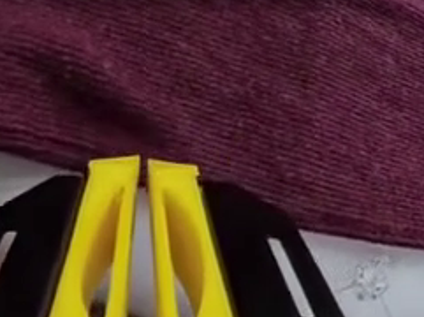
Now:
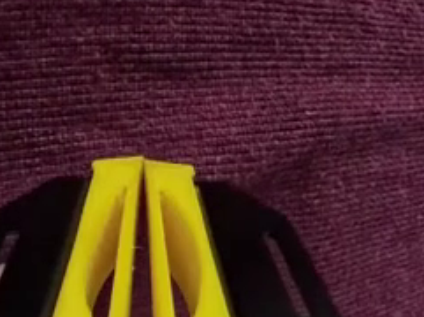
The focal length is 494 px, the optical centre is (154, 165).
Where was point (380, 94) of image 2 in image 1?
out of view
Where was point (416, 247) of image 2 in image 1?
[398, 114]
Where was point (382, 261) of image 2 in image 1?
[367, 105]
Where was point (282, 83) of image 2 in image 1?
out of view
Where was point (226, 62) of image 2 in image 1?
out of view
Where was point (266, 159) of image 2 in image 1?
out of view
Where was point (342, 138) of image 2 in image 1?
out of view
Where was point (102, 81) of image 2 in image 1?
out of view
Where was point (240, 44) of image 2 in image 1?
out of view
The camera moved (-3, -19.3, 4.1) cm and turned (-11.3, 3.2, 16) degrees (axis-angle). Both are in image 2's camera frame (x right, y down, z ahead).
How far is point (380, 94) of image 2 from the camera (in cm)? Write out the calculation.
In image 1: out of view, so can't triangulate
Depth by eye ≈ 25.0 cm
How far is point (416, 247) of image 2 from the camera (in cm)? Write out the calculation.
In image 1: (398, 114)
Lens distortion: too large to triangulate
Depth by eye ≈ 27.6 cm
